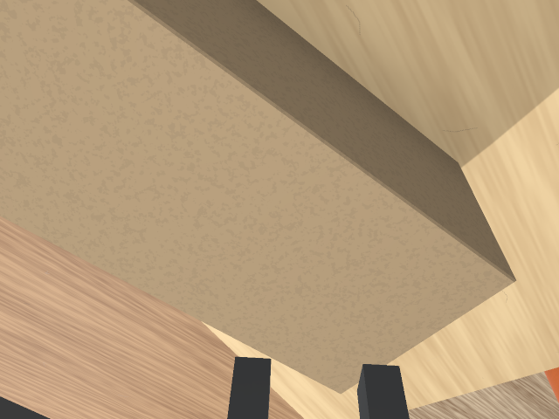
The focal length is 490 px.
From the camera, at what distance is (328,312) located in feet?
0.658

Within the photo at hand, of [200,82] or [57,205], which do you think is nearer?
[200,82]

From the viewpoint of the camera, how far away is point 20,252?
31.1 cm

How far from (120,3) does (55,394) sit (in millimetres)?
373

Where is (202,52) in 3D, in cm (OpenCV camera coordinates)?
(-2.2, -4.5, 13.9)

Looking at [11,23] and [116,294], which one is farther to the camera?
[116,294]

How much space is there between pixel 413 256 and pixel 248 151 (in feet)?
0.240

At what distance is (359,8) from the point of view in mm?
214

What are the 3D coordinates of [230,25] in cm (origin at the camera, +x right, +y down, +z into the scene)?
(-1.7, -6.4, 16.9)

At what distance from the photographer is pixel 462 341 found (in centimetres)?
34.1

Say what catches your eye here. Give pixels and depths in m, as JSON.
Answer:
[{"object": "box", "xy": [218, 175], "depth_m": 0.163}]

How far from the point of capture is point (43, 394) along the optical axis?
40.5 cm

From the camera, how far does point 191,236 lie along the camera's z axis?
0.179 m

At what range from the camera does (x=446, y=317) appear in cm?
19.9

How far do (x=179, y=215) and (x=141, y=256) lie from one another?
0.027m

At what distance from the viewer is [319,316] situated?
0.663ft

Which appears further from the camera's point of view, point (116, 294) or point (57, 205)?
point (116, 294)

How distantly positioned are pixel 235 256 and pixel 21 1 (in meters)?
0.106
